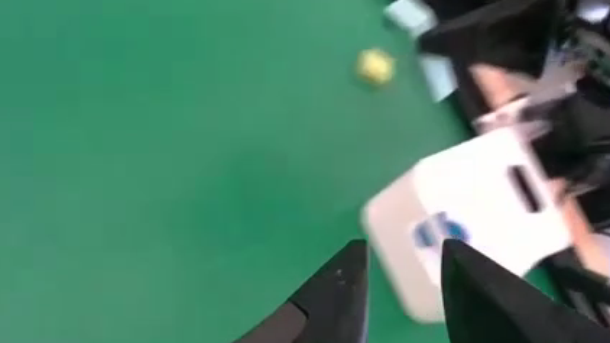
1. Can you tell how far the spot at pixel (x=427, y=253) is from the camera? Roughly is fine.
That's 37 cm.
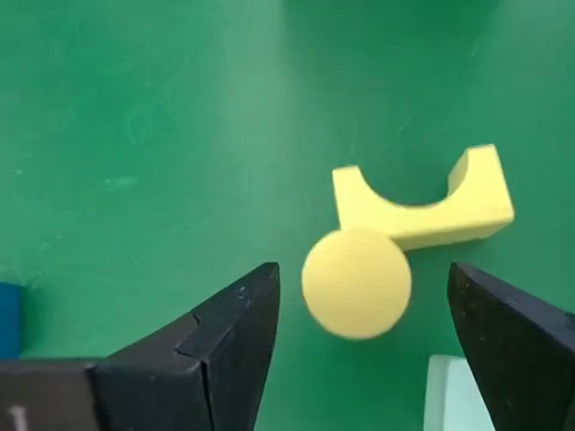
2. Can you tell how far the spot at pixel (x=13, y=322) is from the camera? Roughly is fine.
That's 17 cm.
